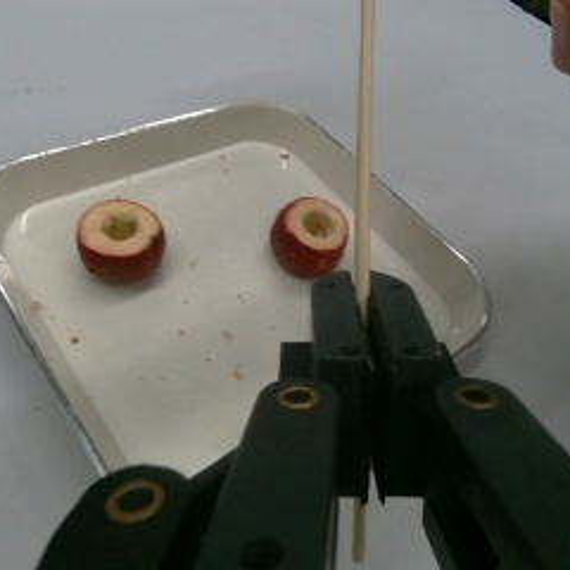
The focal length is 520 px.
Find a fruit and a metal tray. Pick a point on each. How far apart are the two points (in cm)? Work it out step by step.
Fruit: pixel (119, 231), depth ~ 18.4 cm
Metal tray: pixel (155, 350), depth ~ 17.0 cm
Gap across the image ~ 4.4 cm
Depth gap = 18.4 - 17.0 = 1.4 cm
Distance = sqrt(gap across the image**2 + depth gap**2) = sqrt(4.4**2 + 1.4**2) = 4.6 cm
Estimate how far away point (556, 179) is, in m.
0.29
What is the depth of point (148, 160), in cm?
22.0
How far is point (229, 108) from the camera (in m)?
0.23
